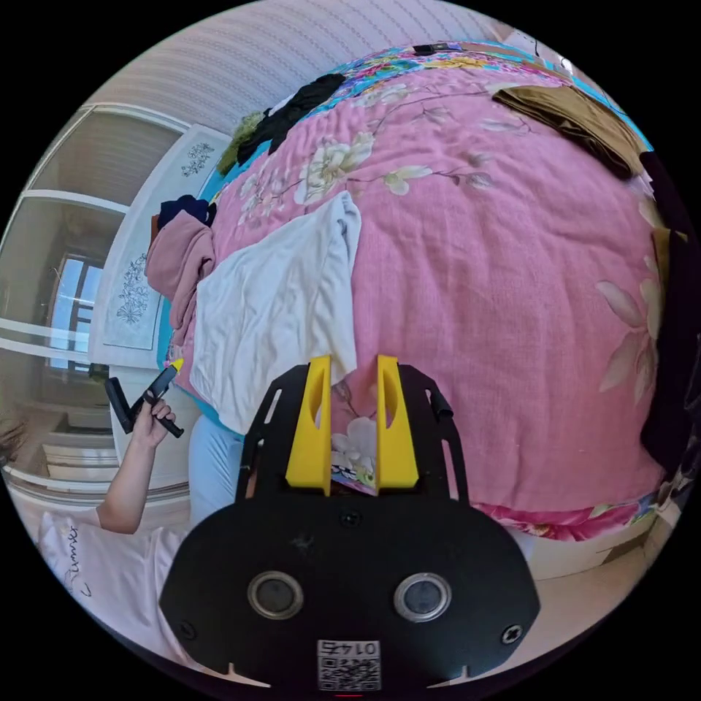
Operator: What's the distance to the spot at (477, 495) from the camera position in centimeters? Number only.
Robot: 12.0
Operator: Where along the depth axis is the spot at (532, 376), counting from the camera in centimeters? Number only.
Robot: 9.9
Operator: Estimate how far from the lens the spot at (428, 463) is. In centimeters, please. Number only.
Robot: 6.2
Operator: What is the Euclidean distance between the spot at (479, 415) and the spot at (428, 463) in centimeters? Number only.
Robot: 8.0
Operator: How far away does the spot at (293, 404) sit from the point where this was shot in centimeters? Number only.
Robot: 8.5
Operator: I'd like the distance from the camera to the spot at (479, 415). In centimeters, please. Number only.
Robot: 11.8
